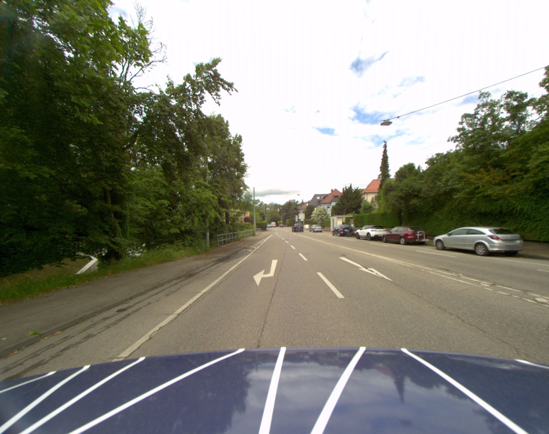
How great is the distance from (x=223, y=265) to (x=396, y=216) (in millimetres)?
19706

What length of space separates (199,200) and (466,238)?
15.0 m

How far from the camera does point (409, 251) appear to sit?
534 inches

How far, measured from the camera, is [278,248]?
59.4ft

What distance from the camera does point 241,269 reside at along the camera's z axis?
976cm

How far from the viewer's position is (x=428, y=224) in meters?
19.0

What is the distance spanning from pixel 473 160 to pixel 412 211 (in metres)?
5.72

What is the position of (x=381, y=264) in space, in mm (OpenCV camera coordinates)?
(4385, 1966, 9374)

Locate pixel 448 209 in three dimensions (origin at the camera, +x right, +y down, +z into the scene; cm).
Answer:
(1268, -50, 1664)

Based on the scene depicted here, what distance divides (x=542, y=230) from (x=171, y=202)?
805 inches

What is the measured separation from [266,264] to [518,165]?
1405 centimetres

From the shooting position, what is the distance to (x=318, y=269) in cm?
861

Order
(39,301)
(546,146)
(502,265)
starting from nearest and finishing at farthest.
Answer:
(39,301), (502,265), (546,146)

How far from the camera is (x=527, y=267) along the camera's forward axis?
26.8ft

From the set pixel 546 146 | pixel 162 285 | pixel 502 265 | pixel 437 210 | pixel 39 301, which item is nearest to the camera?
pixel 39 301

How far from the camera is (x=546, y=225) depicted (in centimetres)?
1083

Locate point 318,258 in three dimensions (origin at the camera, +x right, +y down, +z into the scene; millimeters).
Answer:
(2278, 2120, 11855)

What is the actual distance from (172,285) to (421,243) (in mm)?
17223

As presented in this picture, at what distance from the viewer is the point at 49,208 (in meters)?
7.57

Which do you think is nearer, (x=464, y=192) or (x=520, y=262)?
(x=520, y=262)

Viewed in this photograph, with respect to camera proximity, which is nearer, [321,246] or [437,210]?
[321,246]

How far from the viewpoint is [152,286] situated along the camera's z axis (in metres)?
7.00

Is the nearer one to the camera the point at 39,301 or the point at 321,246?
the point at 39,301
